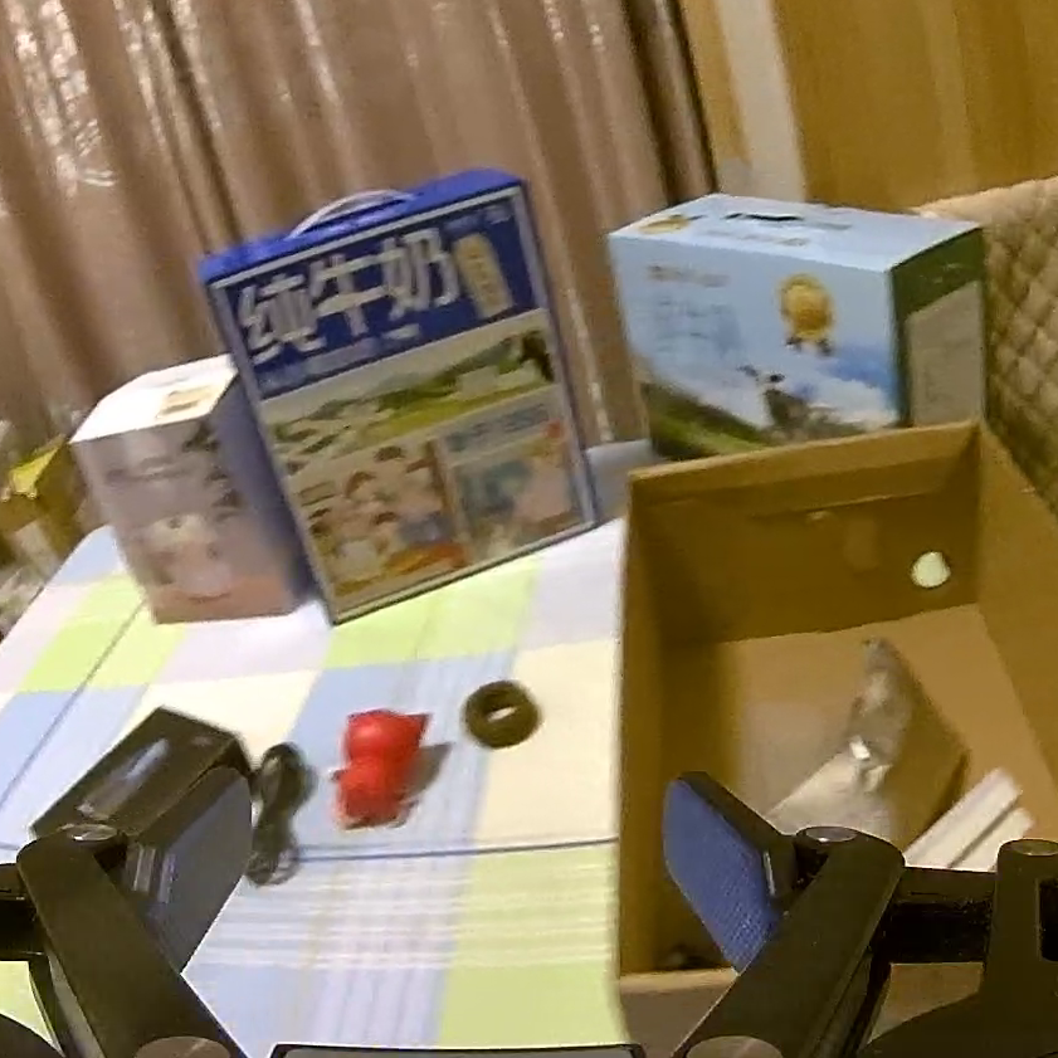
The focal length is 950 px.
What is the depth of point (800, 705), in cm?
50.5
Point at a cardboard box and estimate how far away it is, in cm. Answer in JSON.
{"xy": [169, 451], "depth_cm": 66.6}
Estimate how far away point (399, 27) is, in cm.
140.8
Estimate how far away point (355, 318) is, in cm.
60.3
